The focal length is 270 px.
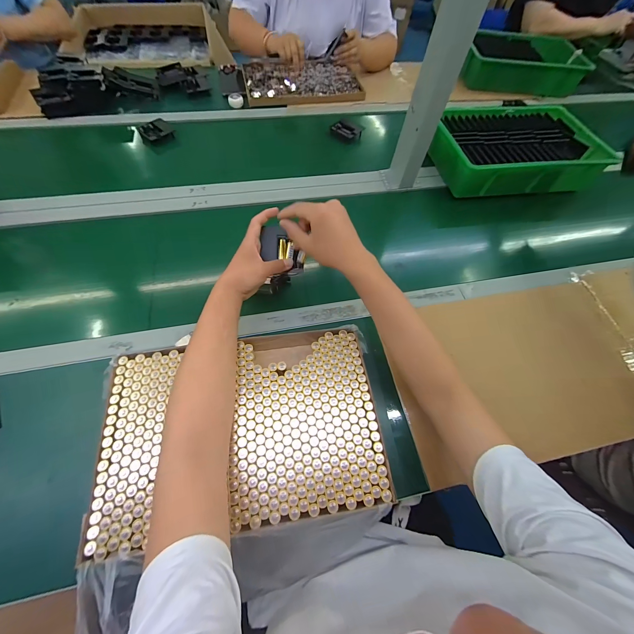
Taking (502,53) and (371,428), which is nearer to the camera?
(371,428)

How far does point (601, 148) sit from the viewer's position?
2.292 ft

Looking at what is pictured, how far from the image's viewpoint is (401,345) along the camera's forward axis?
0.416 metres

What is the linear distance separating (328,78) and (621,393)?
120.1 centimetres

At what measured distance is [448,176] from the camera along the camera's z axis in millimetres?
699

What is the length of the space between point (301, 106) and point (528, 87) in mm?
849

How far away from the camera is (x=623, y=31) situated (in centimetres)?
107.6

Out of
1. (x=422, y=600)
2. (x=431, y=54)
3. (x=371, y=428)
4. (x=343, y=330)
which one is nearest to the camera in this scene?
(x=422, y=600)

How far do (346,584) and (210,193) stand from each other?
0.774 metres

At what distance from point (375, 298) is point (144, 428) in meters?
0.374

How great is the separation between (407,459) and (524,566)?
0.198 m

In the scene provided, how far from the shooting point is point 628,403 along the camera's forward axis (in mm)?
548

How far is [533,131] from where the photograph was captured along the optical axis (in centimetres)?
72.4

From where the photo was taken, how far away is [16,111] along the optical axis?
77.6cm

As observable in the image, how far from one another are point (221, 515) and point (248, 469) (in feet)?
0.265

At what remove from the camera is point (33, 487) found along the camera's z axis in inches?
17.26

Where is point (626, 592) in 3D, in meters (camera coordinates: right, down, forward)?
(0.213, 0.190, 0.187)

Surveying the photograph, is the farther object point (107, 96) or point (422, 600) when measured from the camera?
point (107, 96)

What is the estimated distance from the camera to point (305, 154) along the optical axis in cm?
95.9

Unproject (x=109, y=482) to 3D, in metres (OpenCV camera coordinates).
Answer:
(-0.262, 0.209, 0.343)

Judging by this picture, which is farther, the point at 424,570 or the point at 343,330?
the point at 343,330

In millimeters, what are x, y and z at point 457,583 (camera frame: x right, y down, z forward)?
(134, 254, 257)

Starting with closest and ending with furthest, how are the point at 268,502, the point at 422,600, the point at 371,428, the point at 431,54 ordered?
the point at 422,600 → the point at 268,502 → the point at 371,428 → the point at 431,54
